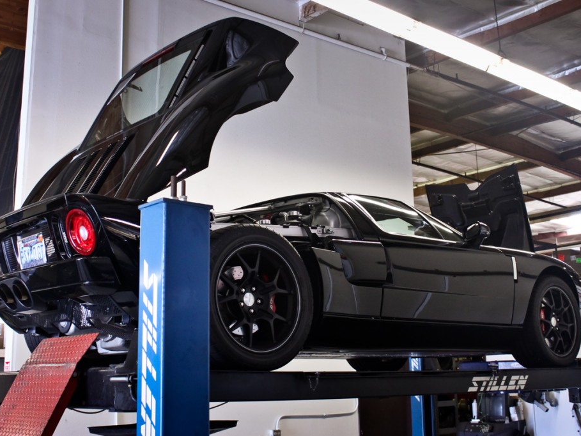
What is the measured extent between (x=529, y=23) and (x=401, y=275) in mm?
5221

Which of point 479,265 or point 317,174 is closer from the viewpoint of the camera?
point 479,265

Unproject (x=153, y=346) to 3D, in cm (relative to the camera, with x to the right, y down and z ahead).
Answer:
(-36, 33, 168)

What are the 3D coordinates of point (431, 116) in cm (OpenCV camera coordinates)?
(215, -156, 994)

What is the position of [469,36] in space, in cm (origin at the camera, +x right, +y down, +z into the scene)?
(212, -214, 770)

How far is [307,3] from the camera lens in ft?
23.4

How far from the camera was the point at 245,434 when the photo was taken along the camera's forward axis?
5798 mm

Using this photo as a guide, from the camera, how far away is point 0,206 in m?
6.29

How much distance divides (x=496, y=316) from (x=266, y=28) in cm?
188

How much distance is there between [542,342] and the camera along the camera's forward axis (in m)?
3.60

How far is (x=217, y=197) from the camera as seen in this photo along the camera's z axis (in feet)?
19.9

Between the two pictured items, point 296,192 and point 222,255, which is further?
point 296,192

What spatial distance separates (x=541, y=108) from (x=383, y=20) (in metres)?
5.22

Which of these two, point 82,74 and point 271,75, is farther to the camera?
point 82,74

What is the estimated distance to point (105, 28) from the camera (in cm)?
565

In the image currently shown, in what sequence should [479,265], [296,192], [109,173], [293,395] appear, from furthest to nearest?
[296,192]
[479,265]
[109,173]
[293,395]

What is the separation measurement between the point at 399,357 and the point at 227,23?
223cm

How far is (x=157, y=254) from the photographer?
1.72 m

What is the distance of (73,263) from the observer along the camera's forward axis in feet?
7.11

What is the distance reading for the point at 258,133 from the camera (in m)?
6.50

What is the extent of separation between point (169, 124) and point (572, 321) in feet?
8.79

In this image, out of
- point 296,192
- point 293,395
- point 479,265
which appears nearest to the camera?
point 293,395

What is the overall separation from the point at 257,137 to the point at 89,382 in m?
4.75
